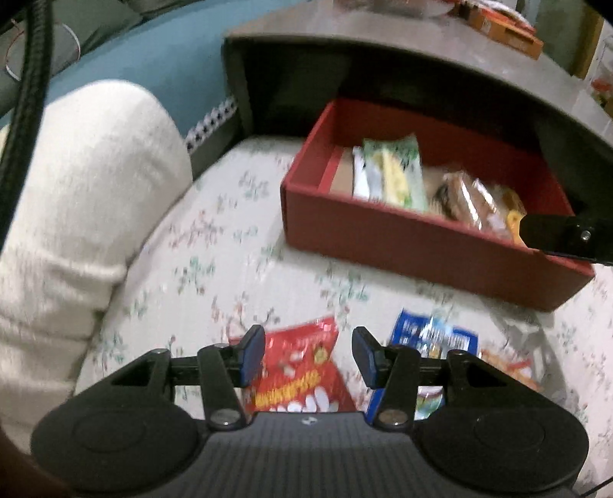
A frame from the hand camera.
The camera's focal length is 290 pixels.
- Which one is farther, camera-wise: the surface at column 98, row 233 or the surface at column 289, row 259? Answer in a sentence.
- The farther one is the surface at column 289, row 259.
- What distance separates the surface at column 455, row 378 from the camera (cm)? Tell me briefly.
- Estimated at 7.3 cm.
- which of the surface at column 251, row 114 and the surface at column 193, row 143 does the camera see from farther away
Answer in a sentence.
- The more distant is the surface at column 251, row 114.
- In this picture, how far from the camera is the surface at column 547, row 272 (cm)? Answer in a sentence.
- I'd say 17.2 cm.
- how far away is the surface at column 441, row 464 from the camera in this shot
[cm] Tell me briefly.
- 4.0 cm or so.
